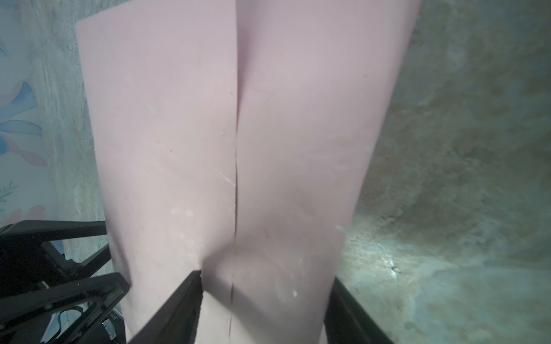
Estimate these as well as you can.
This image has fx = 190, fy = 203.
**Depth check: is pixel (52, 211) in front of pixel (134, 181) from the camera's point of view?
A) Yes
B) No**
B) No

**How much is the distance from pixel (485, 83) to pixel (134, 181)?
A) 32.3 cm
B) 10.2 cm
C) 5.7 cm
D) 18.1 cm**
D) 18.1 cm

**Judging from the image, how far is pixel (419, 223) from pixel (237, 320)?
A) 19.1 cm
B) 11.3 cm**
B) 11.3 cm

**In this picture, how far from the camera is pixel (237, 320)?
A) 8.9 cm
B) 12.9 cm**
A) 8.9 cm

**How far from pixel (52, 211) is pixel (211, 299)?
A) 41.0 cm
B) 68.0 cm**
B) 68.0 cm

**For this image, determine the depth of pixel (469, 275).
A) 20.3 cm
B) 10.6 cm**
B) 10.6 cm

